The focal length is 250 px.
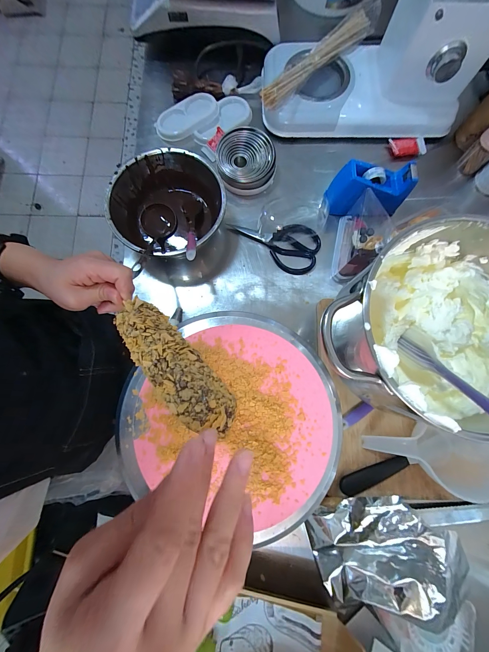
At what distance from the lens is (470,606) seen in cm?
37.4

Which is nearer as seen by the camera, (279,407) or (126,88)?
(279,407)

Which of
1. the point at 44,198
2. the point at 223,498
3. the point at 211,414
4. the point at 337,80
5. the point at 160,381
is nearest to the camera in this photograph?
the point at 223,498

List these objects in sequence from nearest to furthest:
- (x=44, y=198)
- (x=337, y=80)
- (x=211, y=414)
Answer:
1. (x=211, y=414)
2. (x=337, y=80)
3. (x=44, y=198)

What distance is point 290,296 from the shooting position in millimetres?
500

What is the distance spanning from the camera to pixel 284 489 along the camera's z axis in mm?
316

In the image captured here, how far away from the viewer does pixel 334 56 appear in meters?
0.540

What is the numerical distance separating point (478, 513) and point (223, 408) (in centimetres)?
55.1

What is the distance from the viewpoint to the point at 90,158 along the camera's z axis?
1.386 m

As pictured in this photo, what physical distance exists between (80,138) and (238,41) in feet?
4.195

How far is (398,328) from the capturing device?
364 millimetres

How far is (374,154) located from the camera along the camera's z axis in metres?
0.585

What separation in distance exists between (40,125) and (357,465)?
208.5 centimetres

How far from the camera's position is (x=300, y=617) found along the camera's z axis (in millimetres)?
390

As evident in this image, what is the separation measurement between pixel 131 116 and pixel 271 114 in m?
1.324

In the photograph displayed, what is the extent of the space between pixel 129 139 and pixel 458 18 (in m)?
1.512

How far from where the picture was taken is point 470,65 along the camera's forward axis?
1.550ft

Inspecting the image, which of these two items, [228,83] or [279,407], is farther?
[228,83]

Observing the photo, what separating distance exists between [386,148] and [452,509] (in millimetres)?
719

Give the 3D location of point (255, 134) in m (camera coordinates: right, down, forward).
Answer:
(0.022, -0.379, 0.501)

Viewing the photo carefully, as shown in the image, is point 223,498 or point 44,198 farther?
point 44,198

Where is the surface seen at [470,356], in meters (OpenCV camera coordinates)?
(0.323, 0.044, 0.363)

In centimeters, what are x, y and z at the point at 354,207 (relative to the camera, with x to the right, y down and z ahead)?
(21.5, -23.2, 49.5)
